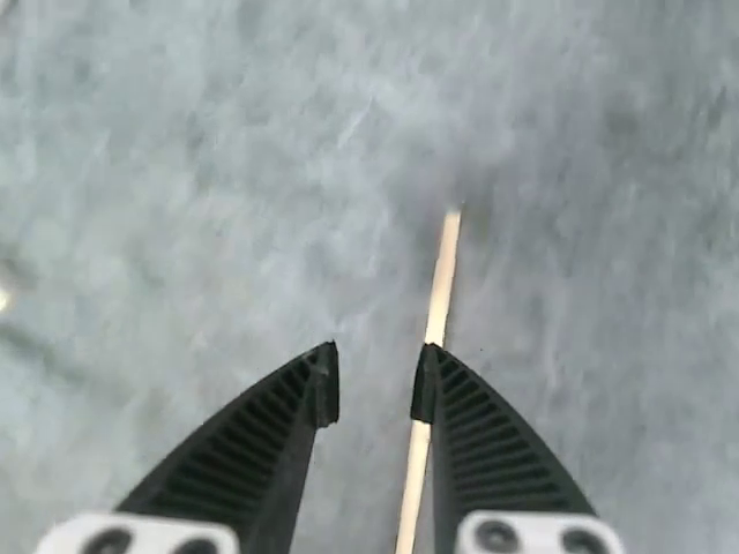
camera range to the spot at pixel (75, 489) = 0.180 m
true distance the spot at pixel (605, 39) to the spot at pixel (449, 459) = 0.135 m
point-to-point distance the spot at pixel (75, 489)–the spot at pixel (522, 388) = 0.158 m
